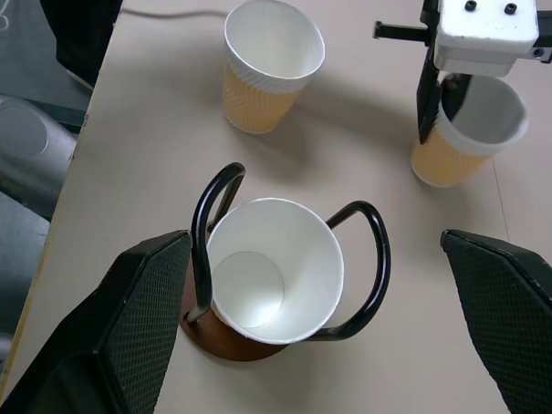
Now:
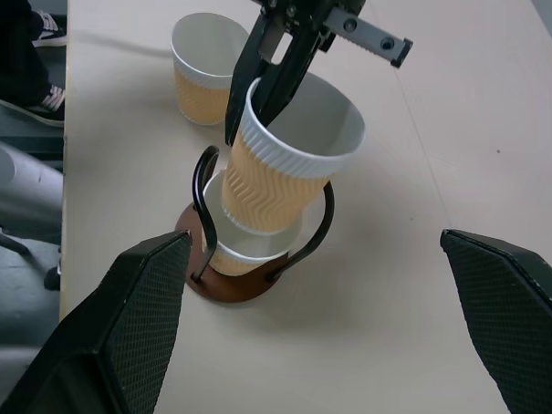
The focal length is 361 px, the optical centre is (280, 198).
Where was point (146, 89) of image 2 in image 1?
[190, 80]
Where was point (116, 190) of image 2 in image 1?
[125, 188]
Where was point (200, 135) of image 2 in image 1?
[238, 144]
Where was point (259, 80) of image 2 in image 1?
moved
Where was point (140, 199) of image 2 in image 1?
[151, 204]
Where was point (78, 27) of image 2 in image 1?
[133, 0]
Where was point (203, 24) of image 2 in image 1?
[269, 13]
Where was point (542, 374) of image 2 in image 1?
on the gripper
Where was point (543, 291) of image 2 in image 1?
on the gripper
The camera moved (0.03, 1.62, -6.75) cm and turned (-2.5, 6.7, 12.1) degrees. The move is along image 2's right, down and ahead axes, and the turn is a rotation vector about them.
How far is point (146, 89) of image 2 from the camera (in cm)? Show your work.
In image 1: (190, 80)
Lens distortion: small
With the camera's turn undone = (190, 80) rotated by (2.5, -6.7, -12.1) degrees = (116, 85)
Parallax in x = 116 - 146 = -30 px
Pixels from centre = 116 - 280 = -164 px
Depth = (focal length * move right - pixels from centre * move ahead) / parallax = (361 * 0.03 - (-164) * (-6.75)) / (-30) = (10.83 - 1107) / (-30) = -1096.17 / (-30) = 36.5 cm
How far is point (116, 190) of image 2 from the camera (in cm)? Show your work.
In image 1: (125, 188)
Lens distortion: small
With the camera's turn undone = (125, 188) rotated by (2.5, -6.7, -12.1) degrees = (72, 211)
Parallax in x = 72 - 116 = -44 px
Pixels from centre = 72 - 280 = -208 px
Depth = (focal length * move right - pixels from centre * move ahead) / parallax = (361 * 0.03 - (-208) * (-6.75)) / (-44) = (10.83 - 1404) / (-44) = -1393.17 / (-44) = 31.7 cm
